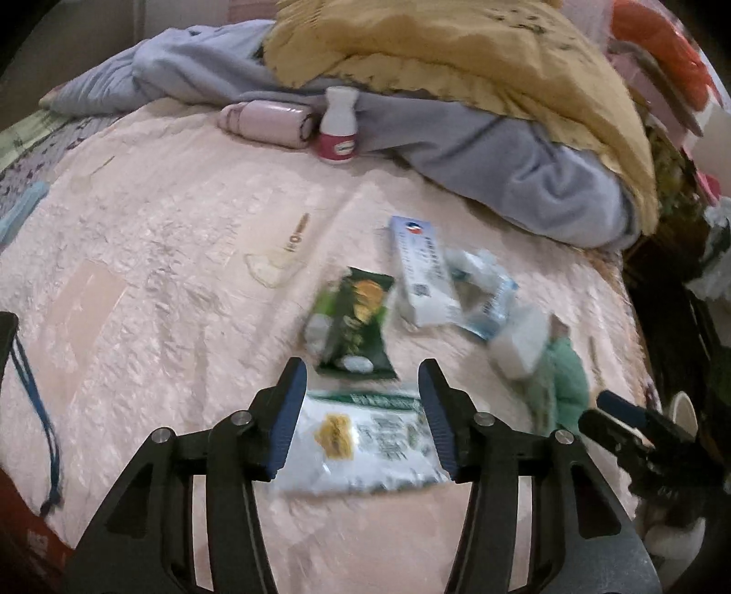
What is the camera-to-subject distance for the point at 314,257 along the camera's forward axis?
0.793 feet

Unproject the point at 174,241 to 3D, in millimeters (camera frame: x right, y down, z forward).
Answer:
(-183, -55, 228)

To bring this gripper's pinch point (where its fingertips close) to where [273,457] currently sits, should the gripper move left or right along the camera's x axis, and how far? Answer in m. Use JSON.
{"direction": "left", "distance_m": 0.025}

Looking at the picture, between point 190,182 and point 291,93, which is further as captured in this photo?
point 291,93

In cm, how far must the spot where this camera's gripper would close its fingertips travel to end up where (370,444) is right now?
5.2

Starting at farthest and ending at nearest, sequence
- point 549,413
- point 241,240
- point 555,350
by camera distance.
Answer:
1. point 241,240
2. point 555,350
3. point 549,413

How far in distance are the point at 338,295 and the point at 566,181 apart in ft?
0.92

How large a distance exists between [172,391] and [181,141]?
39.4cm

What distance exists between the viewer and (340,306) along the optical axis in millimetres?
185

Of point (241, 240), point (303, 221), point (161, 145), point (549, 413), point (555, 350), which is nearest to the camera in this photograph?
point (549, 413)

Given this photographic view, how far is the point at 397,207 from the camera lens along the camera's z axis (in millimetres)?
308

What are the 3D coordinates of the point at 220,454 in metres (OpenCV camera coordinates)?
(-0.038, 0.042, 0.061)

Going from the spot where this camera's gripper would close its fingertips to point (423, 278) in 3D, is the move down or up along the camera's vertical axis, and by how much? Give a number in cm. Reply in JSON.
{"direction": "up", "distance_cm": 5.3}

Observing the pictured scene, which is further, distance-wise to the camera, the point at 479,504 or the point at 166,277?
the point at 166,277

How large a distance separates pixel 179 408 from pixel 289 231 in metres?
0.19

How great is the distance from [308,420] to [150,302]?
0.17 metres

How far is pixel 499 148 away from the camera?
10.82 inches

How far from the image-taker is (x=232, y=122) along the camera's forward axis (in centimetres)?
34.1

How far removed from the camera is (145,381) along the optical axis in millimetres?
154

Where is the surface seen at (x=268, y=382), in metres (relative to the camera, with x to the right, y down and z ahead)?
(-0.064, 0.057, 0.180)

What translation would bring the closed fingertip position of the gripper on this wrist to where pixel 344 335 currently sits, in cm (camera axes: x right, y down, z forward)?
(-1.0, -1.3, 4.0)

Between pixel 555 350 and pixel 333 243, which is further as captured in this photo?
pixel 333 243

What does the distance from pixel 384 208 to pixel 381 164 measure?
100 mm

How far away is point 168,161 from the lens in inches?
11.78

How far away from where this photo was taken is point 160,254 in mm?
216

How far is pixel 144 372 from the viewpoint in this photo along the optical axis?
0.517 feet

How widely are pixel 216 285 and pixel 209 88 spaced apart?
40.4 cm
